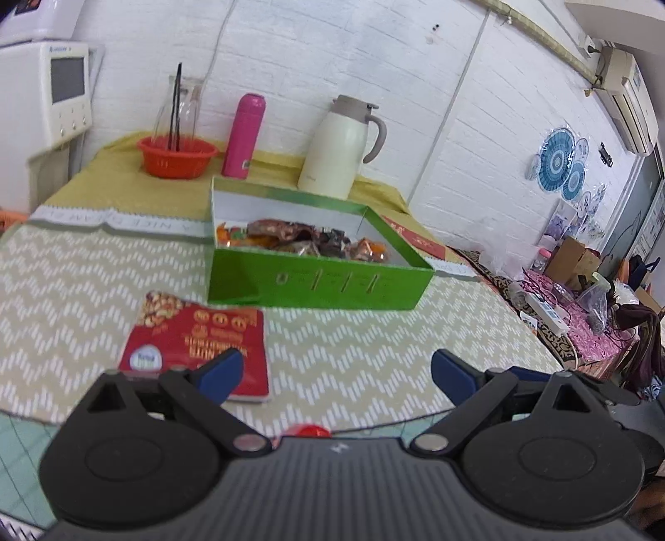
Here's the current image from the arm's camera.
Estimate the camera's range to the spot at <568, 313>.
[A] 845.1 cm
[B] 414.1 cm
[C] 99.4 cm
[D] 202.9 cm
[C]
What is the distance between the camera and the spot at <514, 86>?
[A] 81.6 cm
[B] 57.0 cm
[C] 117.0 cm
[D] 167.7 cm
[A]
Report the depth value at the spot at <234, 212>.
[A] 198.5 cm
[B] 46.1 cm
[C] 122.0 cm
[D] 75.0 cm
[B]
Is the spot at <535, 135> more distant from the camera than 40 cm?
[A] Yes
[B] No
[A]
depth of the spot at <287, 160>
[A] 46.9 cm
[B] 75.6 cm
[B]
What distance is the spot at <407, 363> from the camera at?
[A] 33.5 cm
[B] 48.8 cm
[A]
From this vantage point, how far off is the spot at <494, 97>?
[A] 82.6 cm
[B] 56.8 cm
[A]
